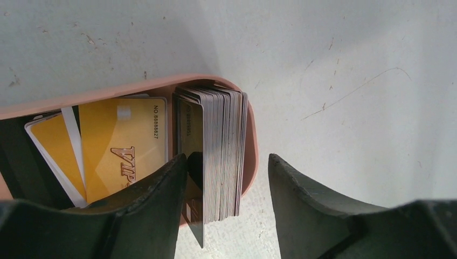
remaining gripper advance to the orange-yellow VIP card located at (x=123, y=123)? A rough figure will do.
23 mm
Left or right: which way must the jaws travel to line up with the orange-yellow VIP card located at (x=123, y=123)?
Left
